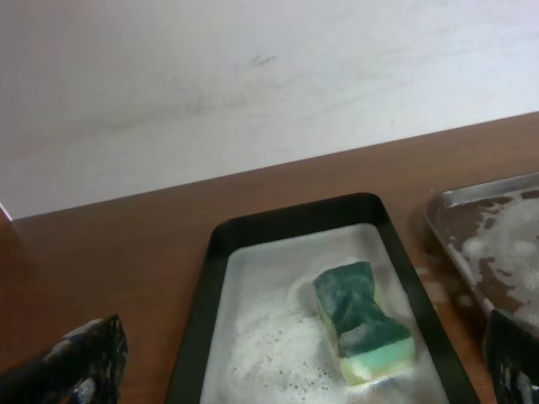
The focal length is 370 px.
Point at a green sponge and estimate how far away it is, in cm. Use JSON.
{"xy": [372, 341], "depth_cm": 24.7}
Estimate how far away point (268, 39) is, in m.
0.53
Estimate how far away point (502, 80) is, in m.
0.58
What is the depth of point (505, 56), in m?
0.56
